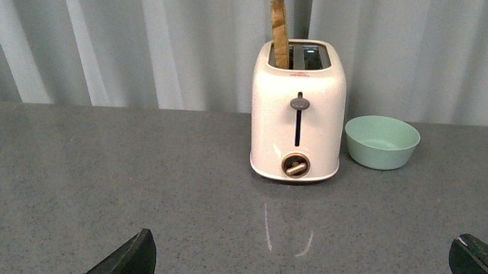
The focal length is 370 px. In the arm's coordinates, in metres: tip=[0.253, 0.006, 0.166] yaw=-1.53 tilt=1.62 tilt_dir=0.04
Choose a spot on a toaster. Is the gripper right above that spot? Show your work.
Toaster: at (297, 110)
Spot straight below the gripper: below the picture
Offset right in the picture ≈ 0.036 m
Offset up in the picture ≈ 0.372 m
Picture right, in the arm's axes = (cos(yaw), sin(yaw)) = (cos(-1.53), sin(-1.53)) = (0.041, -0.999)
Picture up, in the arm's axes = (-sin(yaw), cos(yaw)) = (0.999, 0.041)
Move = offset right × picture right + offset up × picture up = 0.036 × (0.041, -0.999) + 0.372 × (0.999, 0.041) = (0.373, -0.021) m
New position = tip + move = (0.253, 0.006) + (0.373, -0.021) = (0.626, -0.015) m
Length of the move = √(0.373² + (-0.021)²) = 0.374 m
Lined up (within 0.02 m)? 0.374 ≥ 0.02, so no
